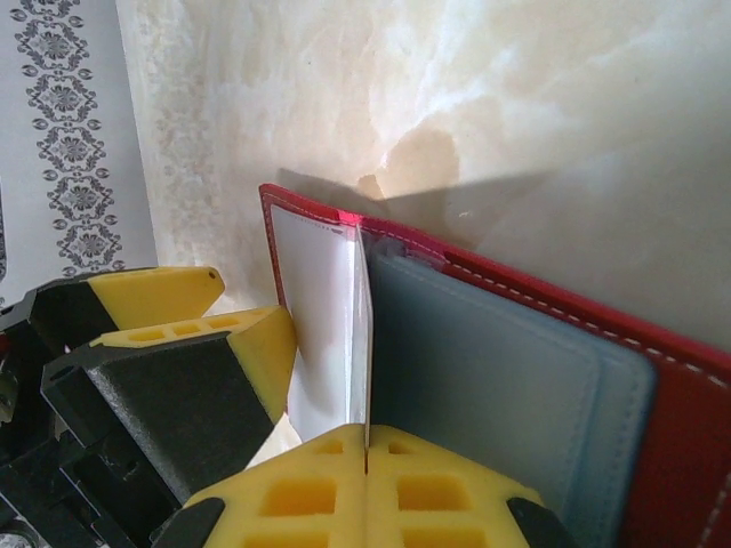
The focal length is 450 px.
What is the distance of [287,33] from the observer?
0.487ft

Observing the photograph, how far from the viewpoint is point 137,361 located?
118 mm

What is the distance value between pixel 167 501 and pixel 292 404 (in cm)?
7.0

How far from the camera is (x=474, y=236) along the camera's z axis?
0.301 ft

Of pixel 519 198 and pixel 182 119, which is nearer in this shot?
pixel 519 198

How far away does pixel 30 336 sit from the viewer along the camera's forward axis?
16.5cm

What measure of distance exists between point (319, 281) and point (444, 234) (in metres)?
0.06

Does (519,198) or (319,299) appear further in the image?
(319,299)

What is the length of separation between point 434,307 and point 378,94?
0.183 ft

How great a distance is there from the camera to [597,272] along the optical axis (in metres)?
0.07

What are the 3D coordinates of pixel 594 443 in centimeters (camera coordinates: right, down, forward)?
(3.5, 2.5, 6.9)

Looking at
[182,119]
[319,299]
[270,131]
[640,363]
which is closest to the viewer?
[640,363]

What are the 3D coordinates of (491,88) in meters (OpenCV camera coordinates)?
(0.023, -0.035, 0.082)

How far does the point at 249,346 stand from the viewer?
0.14 meters

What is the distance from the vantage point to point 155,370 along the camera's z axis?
121mm

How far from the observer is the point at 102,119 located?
0.55 meters

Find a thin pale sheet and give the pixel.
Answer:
(362, 331)
